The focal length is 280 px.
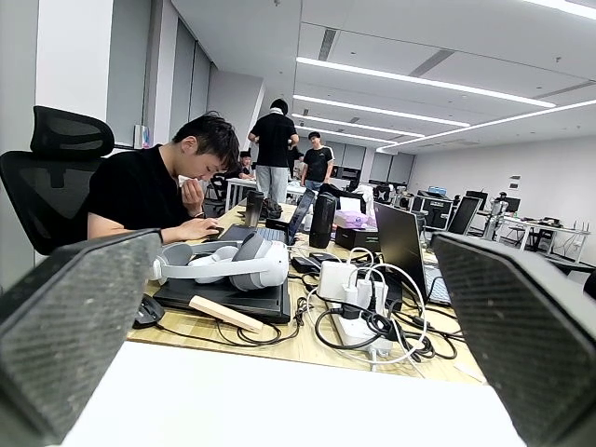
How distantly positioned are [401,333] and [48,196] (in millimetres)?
1069

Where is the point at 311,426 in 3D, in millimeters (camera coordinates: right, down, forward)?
(18, 226, 325)

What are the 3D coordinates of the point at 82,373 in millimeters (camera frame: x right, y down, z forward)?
(-44, 30, 58)

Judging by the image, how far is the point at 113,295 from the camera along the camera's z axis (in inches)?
2.63

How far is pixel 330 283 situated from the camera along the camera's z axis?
1.945 ft

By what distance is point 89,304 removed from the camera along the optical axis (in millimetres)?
60

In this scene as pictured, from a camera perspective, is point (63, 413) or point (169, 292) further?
point (169, 292)

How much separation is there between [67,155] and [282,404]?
1053 millimetres

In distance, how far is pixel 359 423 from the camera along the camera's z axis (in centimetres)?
34.0

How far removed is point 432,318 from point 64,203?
1133 mm

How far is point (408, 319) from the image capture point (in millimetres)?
645

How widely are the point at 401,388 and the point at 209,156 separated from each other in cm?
82.8

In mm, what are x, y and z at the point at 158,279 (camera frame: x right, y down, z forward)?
(-282, 102, 581)

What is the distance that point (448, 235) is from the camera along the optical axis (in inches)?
3.14

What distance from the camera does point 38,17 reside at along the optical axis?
90.1 centimetres

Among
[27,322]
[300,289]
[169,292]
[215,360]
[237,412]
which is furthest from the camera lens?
[300,289]

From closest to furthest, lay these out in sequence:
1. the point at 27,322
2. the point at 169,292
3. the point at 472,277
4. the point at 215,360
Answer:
the point at 27,322, the point at 472,277, the point at 215,360, the point at 169,292

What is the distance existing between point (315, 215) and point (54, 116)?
0.93 metres

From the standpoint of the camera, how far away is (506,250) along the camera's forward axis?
0.06m

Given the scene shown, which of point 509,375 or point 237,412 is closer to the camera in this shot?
point 509,375

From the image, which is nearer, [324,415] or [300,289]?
[324,415]

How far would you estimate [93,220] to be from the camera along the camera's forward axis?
824 millimetres

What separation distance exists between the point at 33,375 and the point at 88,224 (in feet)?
3.17
